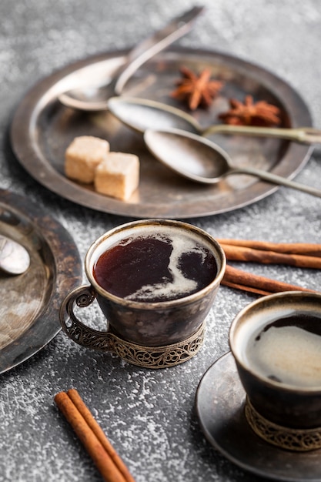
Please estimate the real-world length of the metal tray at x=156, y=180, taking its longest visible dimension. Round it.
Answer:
0.19 m
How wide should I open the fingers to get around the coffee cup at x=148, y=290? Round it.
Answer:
0.07 m
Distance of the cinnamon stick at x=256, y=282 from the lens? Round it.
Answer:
0.52 m
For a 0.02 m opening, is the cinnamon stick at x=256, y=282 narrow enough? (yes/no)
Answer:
yes
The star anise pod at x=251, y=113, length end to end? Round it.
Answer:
0.04 m
